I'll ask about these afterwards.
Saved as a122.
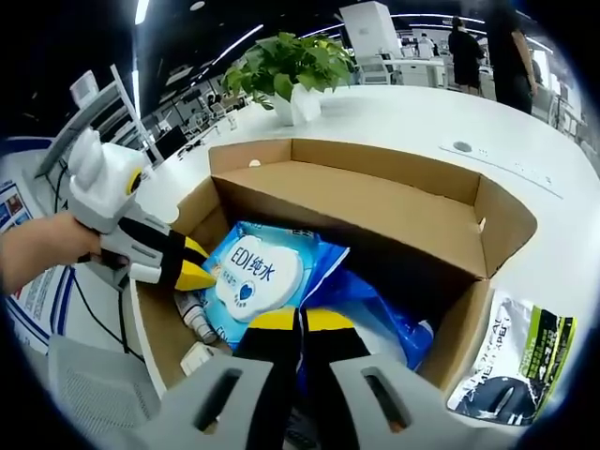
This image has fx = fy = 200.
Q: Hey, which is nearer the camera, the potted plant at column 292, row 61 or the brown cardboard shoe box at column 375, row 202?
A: the brown cardboard shoe box
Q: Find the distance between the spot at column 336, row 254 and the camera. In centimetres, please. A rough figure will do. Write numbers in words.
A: twelve centimetres
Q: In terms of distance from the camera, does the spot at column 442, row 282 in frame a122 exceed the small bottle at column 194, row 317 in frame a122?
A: no
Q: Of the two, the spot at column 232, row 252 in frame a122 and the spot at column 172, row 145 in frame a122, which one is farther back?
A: the spot at column 172, row 145 in frame a122
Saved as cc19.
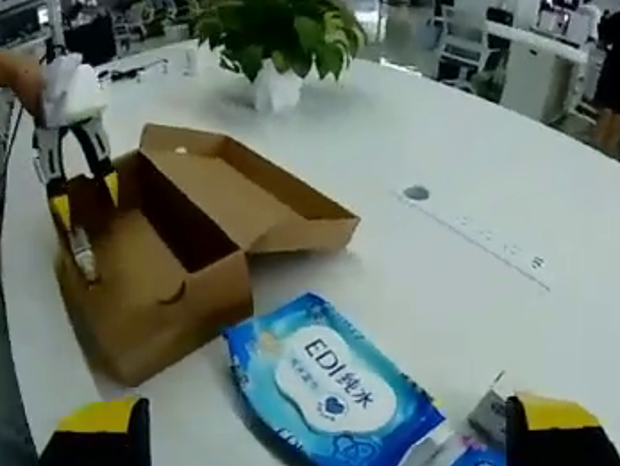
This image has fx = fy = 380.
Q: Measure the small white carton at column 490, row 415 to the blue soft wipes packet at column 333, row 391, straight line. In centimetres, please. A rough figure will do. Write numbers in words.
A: thirteen centimetres
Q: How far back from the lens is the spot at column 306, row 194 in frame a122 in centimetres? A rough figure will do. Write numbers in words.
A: sixteen centimetres
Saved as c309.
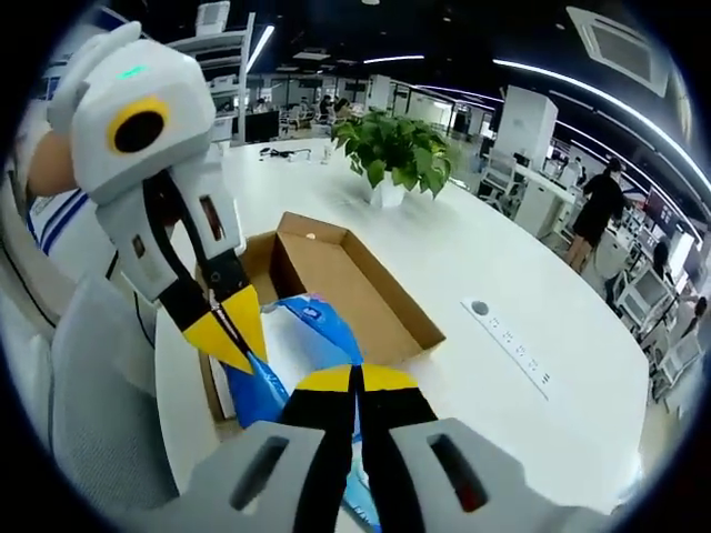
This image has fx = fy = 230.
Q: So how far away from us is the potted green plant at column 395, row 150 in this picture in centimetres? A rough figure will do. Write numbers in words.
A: fifty-seven centimetres
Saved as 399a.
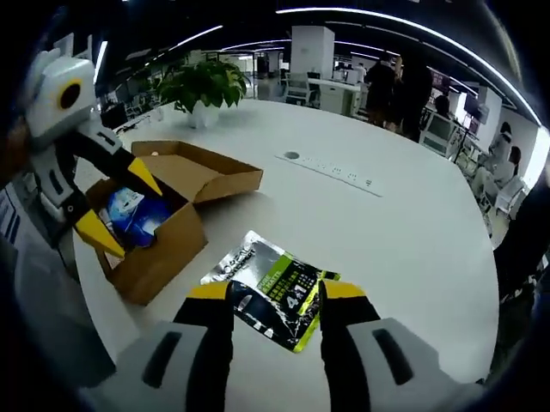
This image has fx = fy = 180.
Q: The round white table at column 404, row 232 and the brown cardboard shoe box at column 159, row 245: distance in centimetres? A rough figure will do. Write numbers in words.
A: forty-one centimetres
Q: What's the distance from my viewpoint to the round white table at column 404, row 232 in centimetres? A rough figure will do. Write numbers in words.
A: twenty-nine centimetres
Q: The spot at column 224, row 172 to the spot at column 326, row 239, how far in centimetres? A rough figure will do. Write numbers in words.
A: twenty-five centimetres
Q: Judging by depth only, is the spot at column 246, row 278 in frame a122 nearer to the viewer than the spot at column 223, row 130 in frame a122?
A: yes
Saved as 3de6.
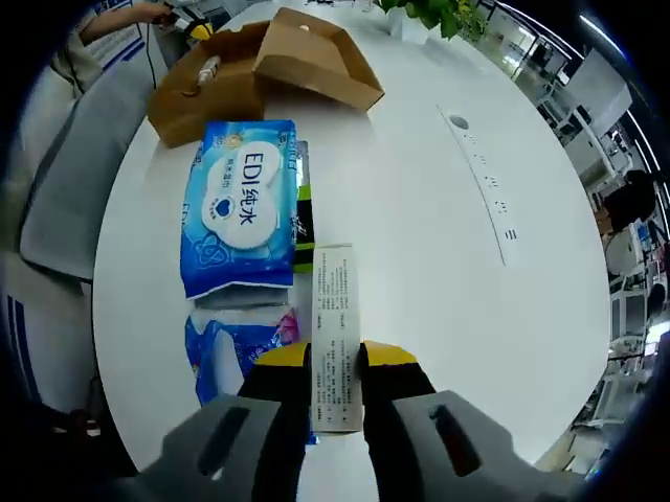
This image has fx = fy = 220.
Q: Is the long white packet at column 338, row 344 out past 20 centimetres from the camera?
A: no
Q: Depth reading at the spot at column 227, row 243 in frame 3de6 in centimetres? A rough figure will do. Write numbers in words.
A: seventeen centimetres
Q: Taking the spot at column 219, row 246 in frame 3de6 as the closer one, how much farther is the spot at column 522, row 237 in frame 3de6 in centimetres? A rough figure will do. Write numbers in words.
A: seven centimetres
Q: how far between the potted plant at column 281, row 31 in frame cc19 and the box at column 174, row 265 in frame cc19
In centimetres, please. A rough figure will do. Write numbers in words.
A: fifty-two centimetres
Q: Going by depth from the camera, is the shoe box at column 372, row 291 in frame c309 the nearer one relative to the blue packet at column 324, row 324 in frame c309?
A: no
